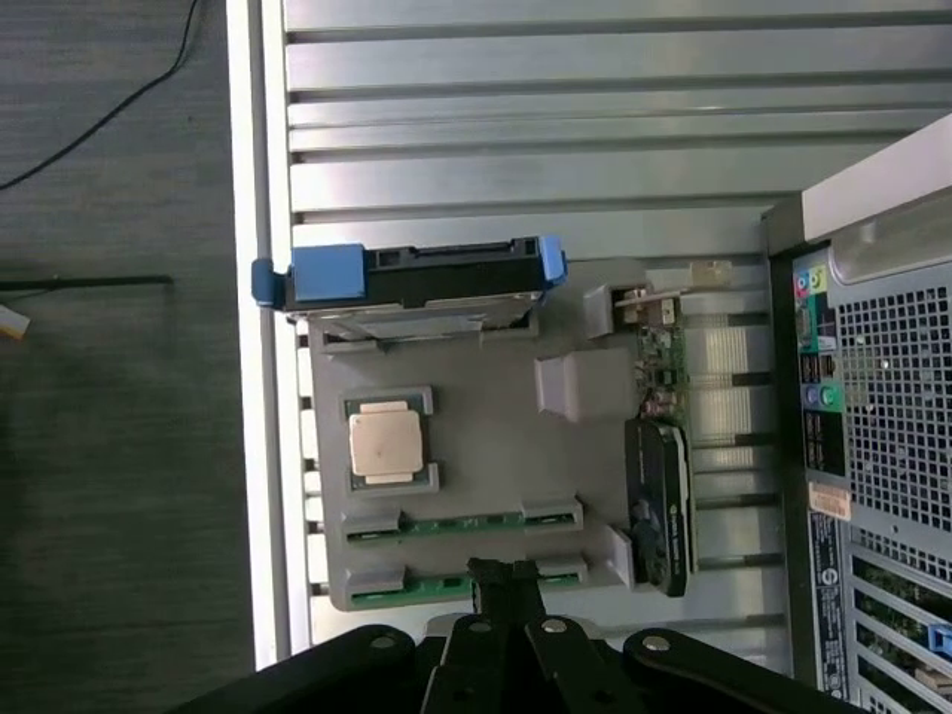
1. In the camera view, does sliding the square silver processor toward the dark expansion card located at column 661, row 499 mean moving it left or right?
right
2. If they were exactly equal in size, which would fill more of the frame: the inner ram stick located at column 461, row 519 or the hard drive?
the hard drive
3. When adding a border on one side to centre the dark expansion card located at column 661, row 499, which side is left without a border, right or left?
left
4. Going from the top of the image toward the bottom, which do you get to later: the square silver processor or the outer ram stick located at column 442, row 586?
the outer ram stick
